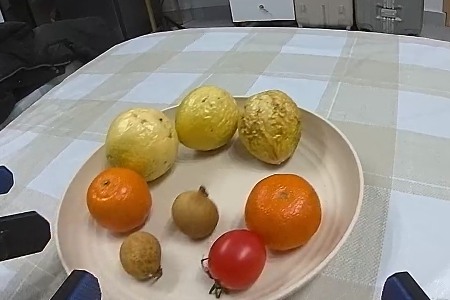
The small orange at 282,209 is approximately 4.0 cm in width.
The small orange at 282,209 sits 17.0 cm from the camera.
For the dark coat at 12,58 versus the plate at 180,298, the deeper object is the dark coat.
